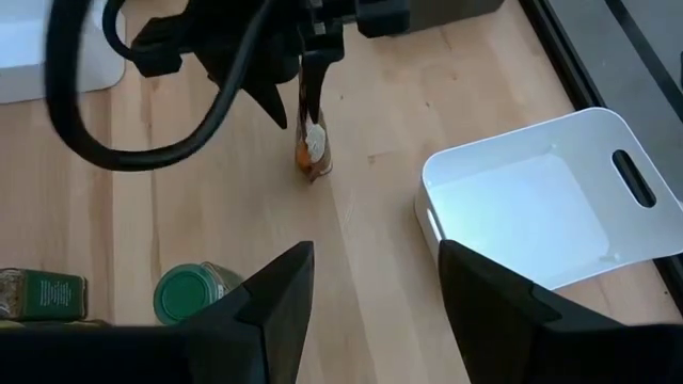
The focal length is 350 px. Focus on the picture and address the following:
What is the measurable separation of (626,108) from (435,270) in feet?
4.914

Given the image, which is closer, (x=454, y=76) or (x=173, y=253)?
(x=173, y=253)

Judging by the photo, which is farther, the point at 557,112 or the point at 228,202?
the point at 557,112

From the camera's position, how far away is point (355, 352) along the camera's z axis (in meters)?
0.322

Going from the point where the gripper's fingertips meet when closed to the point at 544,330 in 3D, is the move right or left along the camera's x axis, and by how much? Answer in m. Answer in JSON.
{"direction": "right", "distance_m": 0.024}

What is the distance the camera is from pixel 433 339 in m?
0.325

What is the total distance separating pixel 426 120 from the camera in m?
0.401

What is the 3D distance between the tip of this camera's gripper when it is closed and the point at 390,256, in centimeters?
24.9

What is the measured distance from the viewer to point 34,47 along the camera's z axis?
433 millimetres

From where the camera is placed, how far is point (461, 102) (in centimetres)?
40.8

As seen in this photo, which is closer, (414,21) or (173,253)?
(173,253)

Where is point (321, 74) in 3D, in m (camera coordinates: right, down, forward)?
(-0.015, -0.087, 0.251)

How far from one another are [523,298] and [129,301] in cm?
37.6

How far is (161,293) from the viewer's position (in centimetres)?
23.8

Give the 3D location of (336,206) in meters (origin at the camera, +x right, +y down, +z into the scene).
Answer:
(-0.006, 0.013, 0.369)

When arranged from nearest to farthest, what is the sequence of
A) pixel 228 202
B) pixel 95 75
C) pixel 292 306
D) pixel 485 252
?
pixel 292 306 < pixel 485 252 < pixel 228 202 < pixel 95 75

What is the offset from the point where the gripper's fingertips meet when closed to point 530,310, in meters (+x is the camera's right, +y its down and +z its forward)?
(0.025, 0.003, -0.045)

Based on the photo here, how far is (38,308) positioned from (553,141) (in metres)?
0.490

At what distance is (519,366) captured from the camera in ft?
0.218

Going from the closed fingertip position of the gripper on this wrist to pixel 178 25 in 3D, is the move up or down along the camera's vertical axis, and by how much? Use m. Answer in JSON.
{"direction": "up", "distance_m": 0.130}

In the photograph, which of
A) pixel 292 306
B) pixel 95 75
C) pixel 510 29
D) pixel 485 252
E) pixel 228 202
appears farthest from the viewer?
pixel 510 29

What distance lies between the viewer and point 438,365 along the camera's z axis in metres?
0.318

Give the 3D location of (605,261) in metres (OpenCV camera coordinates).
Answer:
(0.252, 0.065, 0.329)

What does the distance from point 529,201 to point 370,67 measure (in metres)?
0.239

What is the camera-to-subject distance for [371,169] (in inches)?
15.03

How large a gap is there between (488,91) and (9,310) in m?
0.497

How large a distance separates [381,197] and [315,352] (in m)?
0.166
